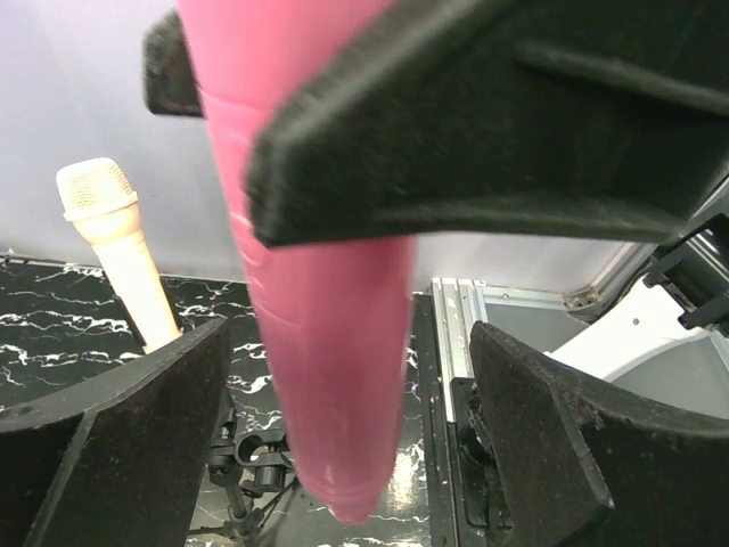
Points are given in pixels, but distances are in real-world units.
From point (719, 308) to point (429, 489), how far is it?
383 mm

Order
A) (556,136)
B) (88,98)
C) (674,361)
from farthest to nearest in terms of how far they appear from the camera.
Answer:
(674,361)
(88,98)
(556,136)

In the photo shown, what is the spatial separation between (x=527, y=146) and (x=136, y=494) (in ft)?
0.310

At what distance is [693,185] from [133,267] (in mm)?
340

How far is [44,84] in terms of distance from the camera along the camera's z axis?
521 millimetres

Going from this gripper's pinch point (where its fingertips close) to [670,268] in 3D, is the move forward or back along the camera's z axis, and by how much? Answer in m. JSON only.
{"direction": "forward", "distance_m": 0.238}

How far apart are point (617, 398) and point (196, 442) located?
0.101 metres

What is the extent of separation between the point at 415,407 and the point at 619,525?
59.0 cm

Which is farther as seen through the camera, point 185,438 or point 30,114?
point 30,114

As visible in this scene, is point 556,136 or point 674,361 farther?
point 674,361

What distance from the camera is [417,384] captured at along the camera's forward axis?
663 millimetres

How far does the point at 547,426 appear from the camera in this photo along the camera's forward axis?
0.090m

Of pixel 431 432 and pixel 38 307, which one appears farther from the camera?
pixel 38 307

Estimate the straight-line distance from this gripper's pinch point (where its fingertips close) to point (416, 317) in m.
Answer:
0.611

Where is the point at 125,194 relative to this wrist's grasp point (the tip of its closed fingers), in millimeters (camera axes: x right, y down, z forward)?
(-163, -77, 167)

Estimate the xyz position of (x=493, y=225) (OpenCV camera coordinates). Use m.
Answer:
(0.020, -0.008, 0.066)

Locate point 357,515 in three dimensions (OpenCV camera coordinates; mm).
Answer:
(0, 74, 138)

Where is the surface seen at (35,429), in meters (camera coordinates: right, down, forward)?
(-0.044, 0.021, 0.060)

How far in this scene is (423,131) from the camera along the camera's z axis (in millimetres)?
51

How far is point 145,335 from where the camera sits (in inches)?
13.74

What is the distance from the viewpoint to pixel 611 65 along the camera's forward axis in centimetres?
6.2

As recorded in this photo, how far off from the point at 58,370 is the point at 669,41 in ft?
2.377

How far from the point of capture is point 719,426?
6.1 cm

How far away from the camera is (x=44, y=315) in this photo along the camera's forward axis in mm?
656

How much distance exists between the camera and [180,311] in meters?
0.690

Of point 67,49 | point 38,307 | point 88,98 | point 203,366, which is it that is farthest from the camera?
point 38,307

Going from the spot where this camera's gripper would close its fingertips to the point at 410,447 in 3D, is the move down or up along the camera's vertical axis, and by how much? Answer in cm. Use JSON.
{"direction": "down", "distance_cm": 21.1}
